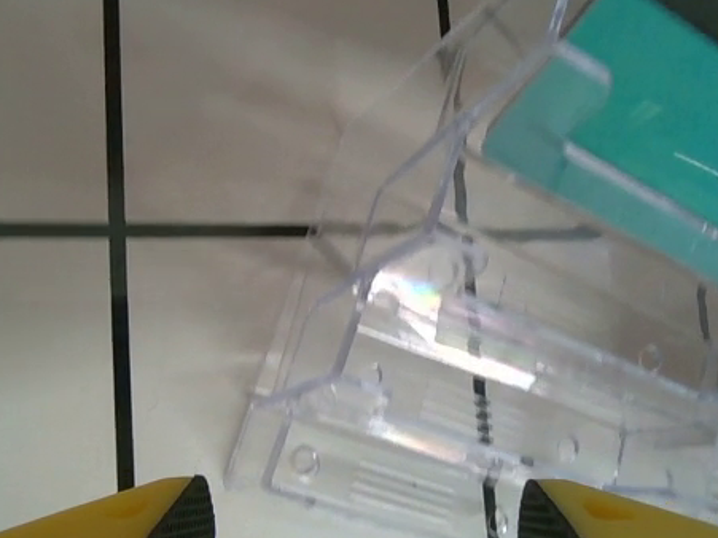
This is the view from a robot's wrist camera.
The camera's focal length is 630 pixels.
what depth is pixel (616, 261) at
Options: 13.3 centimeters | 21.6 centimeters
21.6 centimeters
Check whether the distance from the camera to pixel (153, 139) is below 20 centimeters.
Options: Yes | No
Yes
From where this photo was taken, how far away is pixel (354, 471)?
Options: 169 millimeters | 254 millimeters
169 millimeters
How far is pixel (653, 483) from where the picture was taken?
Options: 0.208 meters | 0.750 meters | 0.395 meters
0.208 meters
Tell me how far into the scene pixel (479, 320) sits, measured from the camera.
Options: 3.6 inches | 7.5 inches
7.5 inches
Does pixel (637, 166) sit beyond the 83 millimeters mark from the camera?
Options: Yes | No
Yes
